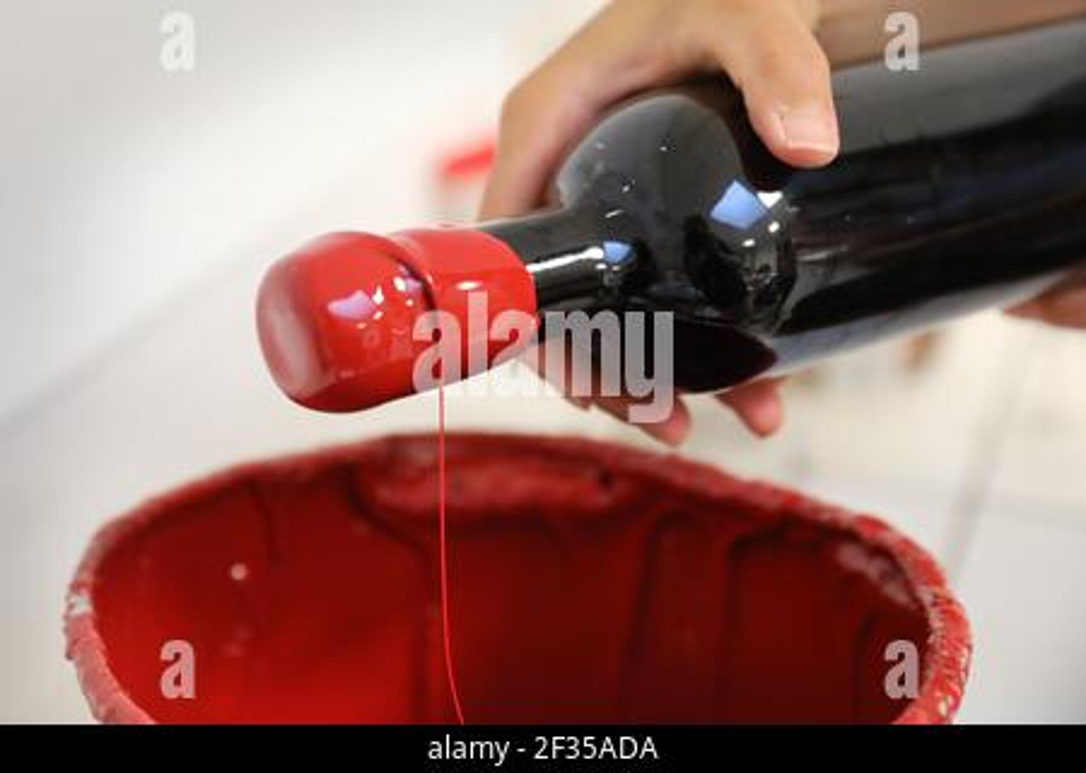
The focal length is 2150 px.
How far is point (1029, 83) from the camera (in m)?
0.594
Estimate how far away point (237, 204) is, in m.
0.765
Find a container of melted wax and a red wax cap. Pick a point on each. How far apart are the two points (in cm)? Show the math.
Container of melted wax: pixel (522, 595), depth ≈ 65.9 cm
Red wax cap: pixel (382, 312), depth ≈ 47.3 cm
Difference in the image plane ≈ 8.5 cm
Depth difference = 65.9 - 47.3 = 18.6 cm
Distance = √(difference in the image plane² + depth difference²) = √(8.5² + 18.6²) = 20.5 cm
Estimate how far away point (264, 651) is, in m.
0.630
